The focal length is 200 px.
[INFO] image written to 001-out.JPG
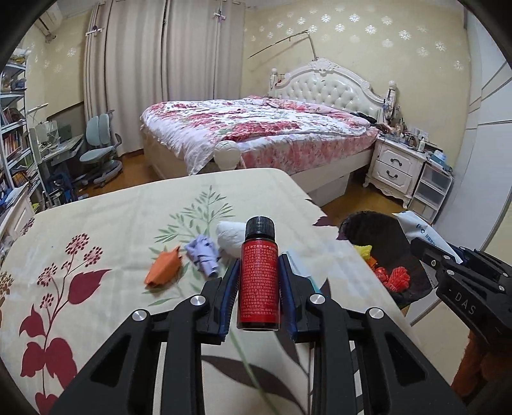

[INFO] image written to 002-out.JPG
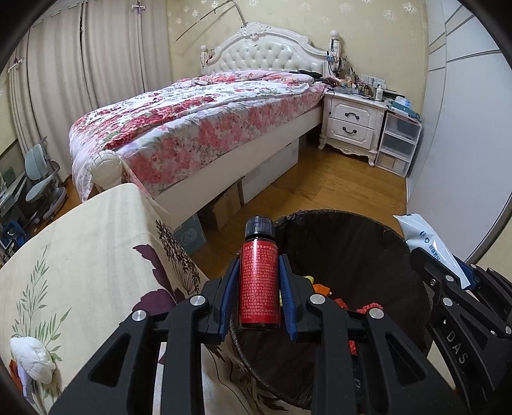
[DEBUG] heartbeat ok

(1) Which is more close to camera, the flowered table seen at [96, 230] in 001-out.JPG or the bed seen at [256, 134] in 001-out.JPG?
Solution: the flowered table
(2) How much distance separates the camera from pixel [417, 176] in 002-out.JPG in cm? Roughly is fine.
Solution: about 103 centimeters
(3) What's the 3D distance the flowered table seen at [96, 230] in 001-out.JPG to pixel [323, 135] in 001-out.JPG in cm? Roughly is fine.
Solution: about 112 centimeters
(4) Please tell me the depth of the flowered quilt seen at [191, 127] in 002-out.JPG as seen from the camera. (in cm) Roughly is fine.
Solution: about 58 centimeters
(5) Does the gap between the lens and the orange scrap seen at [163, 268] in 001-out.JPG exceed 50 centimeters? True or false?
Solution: false
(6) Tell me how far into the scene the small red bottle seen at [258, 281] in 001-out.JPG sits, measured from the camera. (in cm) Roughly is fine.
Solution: about 10 centimeters
